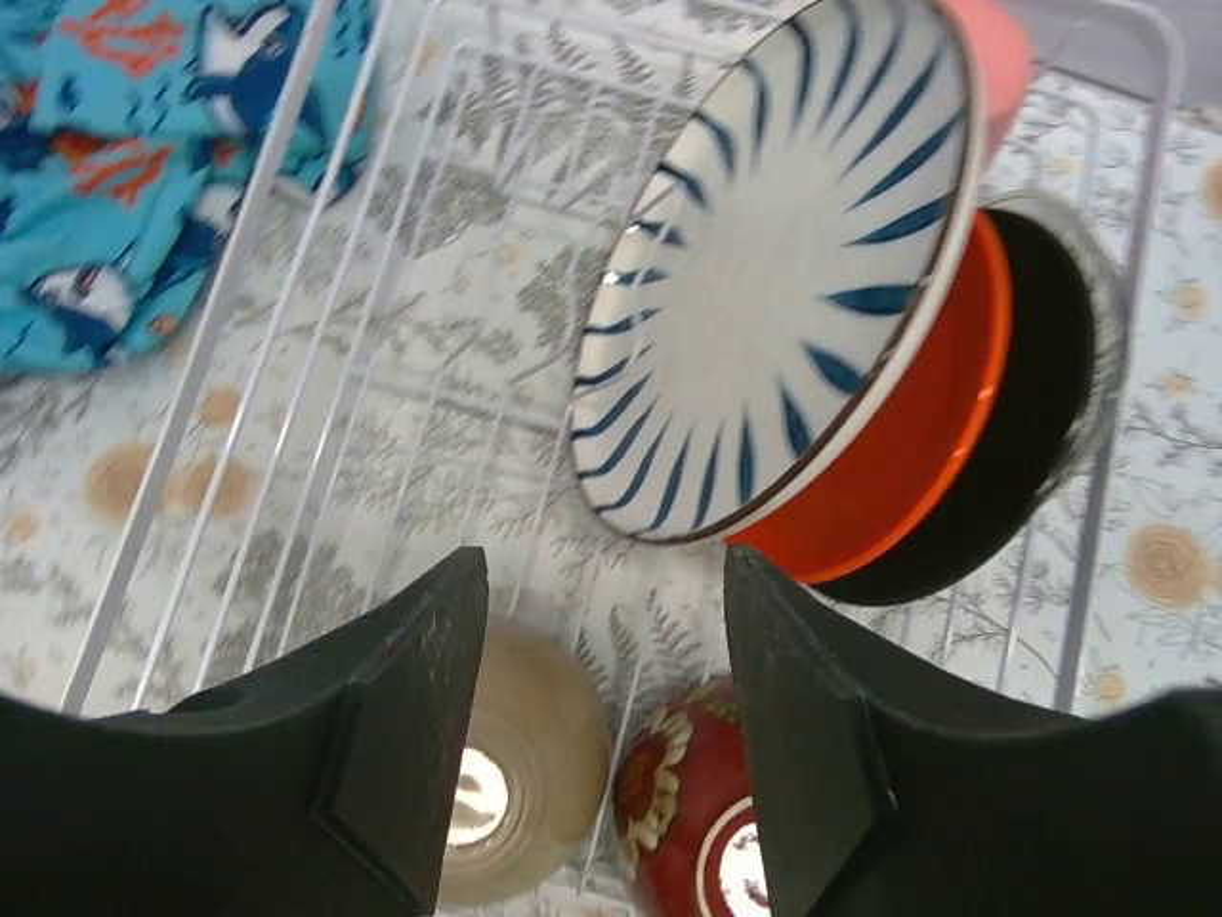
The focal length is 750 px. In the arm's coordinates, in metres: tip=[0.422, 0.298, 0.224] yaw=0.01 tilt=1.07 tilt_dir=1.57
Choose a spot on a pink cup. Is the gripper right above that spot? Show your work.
Pink cup: at (993, 48)
Spot straight below the gripper: (603, 592)
Gap right in the image ≈ 0.132 m
Gap up in the image ≈ 0.177 m
Image right, in the arm's axes = (cos(yaw), sin(yaw)) = (cos(0.01), sin(0.01)) = (1.000, 0.010)
Image up, in the arm's axes = (-sin(yaw), cos(yaw)) = (-0.010, 1.000)
Move = gap right × image right + gap up × image up = 0.132 × (1.000, 0.010) + 0.177 × (-0.010, 1.000) = (0.130, 0.178) m
Goal = tip + move = (0.422, 0.298) + (0.130, 0.178) = (0.552, 0.476) m
Length of the move = √(0.130² + 0.178²) = 0.220 m
Lined up (within 0.02 m)? 0.220 ≥ 0.02, so no
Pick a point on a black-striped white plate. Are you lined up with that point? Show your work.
Black-striped white plate: at (783, 268)
Spot straight below the gripper: (603, 592)
Gap right in the image ≈ 0.060 m
Gap up in the image ≈ 0.103 m
Image right, in the arm's axes = (cos(yaw), sin(yaw)) = (cos(0.01), sin(0.01)) = (1.000, 0.010)
Image up, in the arm's axes = (-sin(yaw), cos(yaw)) = (-0.010, 1.000)
Move = gap right × image right + gap up × image up = 0.060 × (1.000, 0.010) + 0.103 × (-0.010, 1.000) = (0.059, 0.104) m
Goal = tip + move = (0.422, 0.298) + (0.059, 0.104) = (0.481, 0.402) m
Length of the move = √(0.059² + 0.104²) = 0.120 m
Lined up (within 0.02 m)? 0.120 ≥ 0.02, so no
